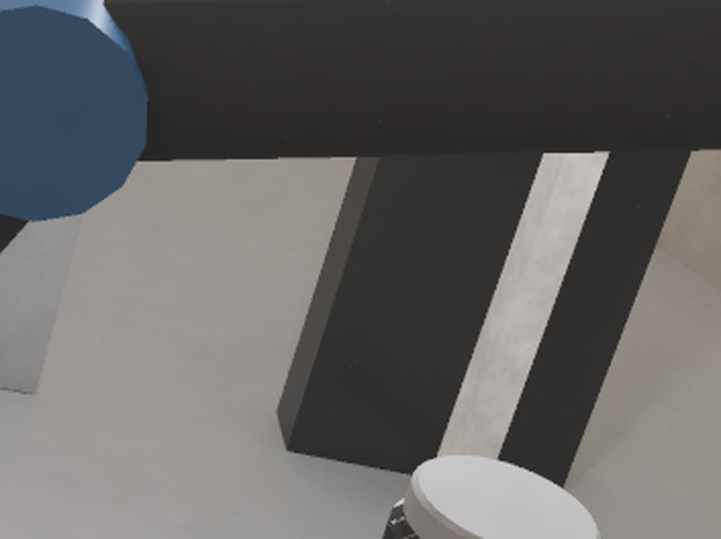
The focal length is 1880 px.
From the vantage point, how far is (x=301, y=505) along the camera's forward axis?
9.170 ft

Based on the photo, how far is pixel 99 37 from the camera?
52.5 centimetres

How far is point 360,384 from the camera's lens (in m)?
2.915

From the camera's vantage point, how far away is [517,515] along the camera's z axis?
70.3cm
